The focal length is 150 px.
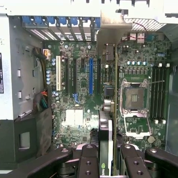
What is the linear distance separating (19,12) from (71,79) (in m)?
0.189

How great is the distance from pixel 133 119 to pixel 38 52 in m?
0.283

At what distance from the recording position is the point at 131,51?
368mm

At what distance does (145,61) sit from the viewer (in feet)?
1.209

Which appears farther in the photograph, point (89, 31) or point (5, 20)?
point (89, 31)

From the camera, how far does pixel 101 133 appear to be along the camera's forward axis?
12.4 centimetres

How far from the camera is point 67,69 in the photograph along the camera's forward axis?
1.230 ft

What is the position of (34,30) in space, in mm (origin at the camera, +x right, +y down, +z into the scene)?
(-103, -111, 281)

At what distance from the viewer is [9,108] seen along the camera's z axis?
242 millimetres

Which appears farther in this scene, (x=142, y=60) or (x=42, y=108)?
(x=142, y=60)

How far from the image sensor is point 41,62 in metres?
0.361

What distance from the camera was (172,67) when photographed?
35.6cm

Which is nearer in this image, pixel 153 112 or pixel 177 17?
pixel 177 17

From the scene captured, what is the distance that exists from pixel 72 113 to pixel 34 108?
10.1 cm

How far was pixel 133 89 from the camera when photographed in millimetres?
375

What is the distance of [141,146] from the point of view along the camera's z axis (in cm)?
39.1

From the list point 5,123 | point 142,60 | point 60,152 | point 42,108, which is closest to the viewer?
point 60,152

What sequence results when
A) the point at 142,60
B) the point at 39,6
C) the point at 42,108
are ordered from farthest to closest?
the point at 142,60 > the point at 42,108 > the point at 39,6

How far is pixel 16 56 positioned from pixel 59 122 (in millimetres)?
205

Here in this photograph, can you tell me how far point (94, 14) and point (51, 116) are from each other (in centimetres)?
25.2

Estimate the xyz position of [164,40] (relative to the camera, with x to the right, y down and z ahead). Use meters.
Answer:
(0.195, -0.124, 0.362)

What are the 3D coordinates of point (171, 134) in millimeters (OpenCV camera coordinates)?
(210, 117, 357)

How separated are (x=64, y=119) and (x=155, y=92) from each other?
0.251 m
